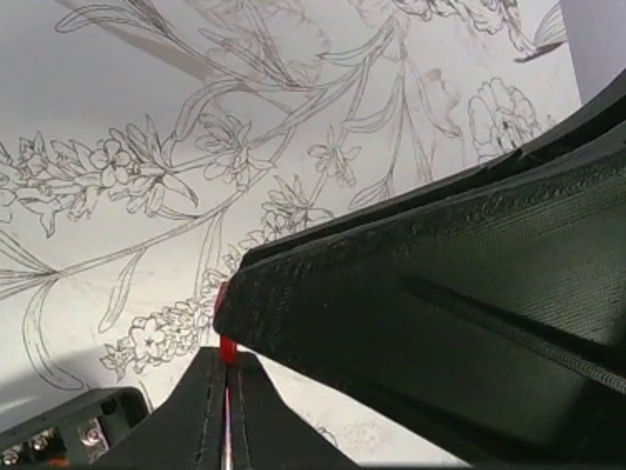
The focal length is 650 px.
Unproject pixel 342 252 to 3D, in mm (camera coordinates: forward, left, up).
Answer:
(121, -5, -3)

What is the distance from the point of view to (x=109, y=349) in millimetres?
283

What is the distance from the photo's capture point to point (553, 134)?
0.152 meters

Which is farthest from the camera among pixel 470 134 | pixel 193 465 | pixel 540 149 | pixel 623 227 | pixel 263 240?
pixel 470 134

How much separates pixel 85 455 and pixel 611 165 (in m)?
0.210

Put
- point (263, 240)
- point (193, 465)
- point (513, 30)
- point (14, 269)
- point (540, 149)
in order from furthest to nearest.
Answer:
point (513, 30) > point (263, 240) > point (14, 269) > point (540, 149) > point (193, 465)

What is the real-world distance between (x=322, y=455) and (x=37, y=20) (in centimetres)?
27.5

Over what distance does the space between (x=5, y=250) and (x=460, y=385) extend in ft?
0.686

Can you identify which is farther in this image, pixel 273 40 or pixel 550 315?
pixel 273 40

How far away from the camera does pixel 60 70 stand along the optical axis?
29.4 centimetres

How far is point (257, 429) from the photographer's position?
0.305ft

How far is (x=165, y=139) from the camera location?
32.6 cm

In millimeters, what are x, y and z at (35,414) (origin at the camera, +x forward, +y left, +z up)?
(255, 115, -74)

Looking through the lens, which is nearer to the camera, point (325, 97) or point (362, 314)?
point (362, 314)

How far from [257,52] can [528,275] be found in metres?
0.292

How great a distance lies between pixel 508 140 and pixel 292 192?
0.242 m

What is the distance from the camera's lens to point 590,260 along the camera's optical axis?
0.120 metres

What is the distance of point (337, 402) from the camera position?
369mm

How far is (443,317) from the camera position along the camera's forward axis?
0.400ft

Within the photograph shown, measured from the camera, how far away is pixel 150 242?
30.8cm

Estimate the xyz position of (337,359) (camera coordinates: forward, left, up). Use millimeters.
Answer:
(124, -4, -24)

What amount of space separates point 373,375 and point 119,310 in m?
0.194

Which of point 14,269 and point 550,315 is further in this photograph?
point 14,269
